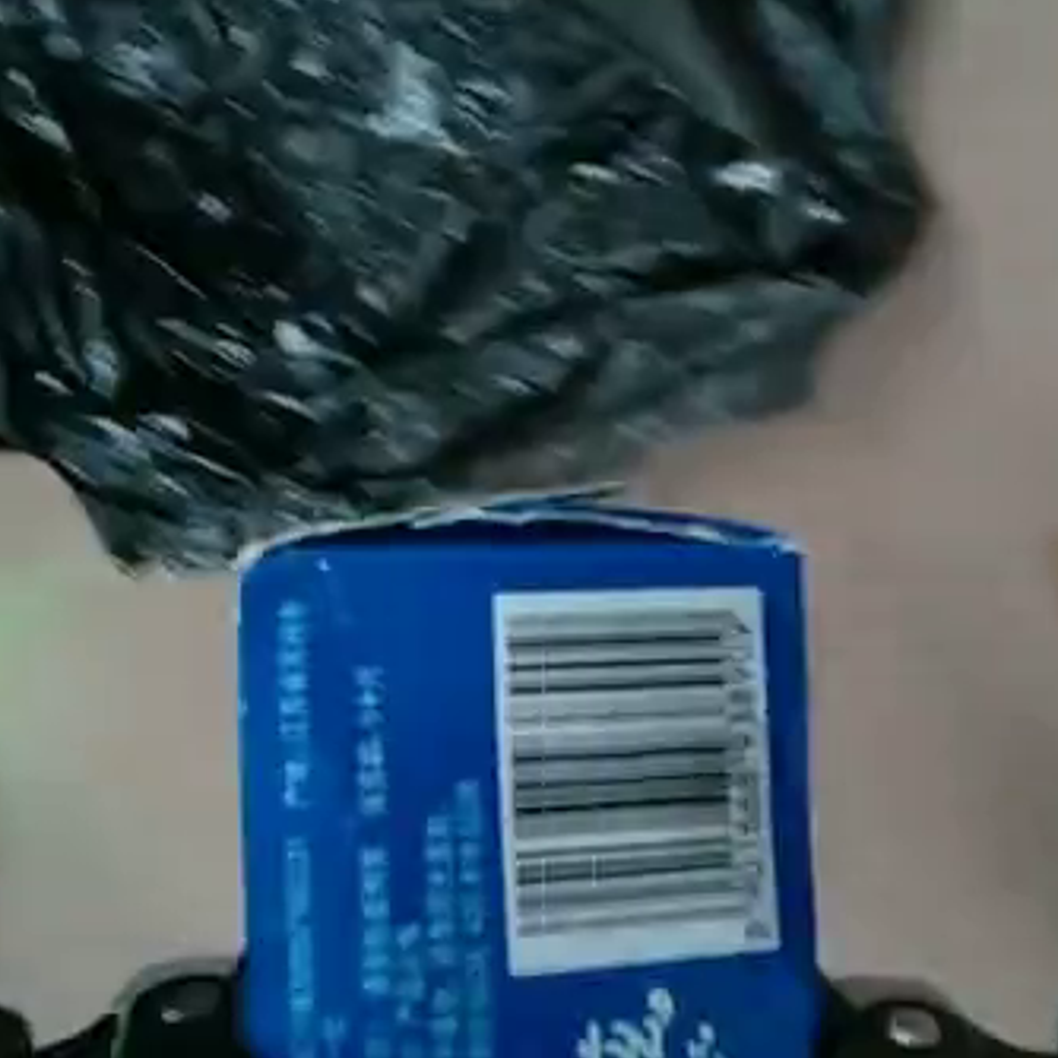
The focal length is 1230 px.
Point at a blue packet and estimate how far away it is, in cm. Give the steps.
Position in the image: (533, 1012)
Edge pixels: (247, 874), (808, 869)
Span in the image = √((808 − 247)² + (874 − 869)²) = 561 px
True span ≈ 4.6 cm
Distance = focal length × true span ÷ span in the image = 1230 × 4.6 ÷ 561 = 10.1 cm
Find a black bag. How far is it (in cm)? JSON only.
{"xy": [372, 109], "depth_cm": 40.1}
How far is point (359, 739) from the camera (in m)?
0.097
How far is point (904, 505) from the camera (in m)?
0.412
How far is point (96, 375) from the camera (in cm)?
44.5
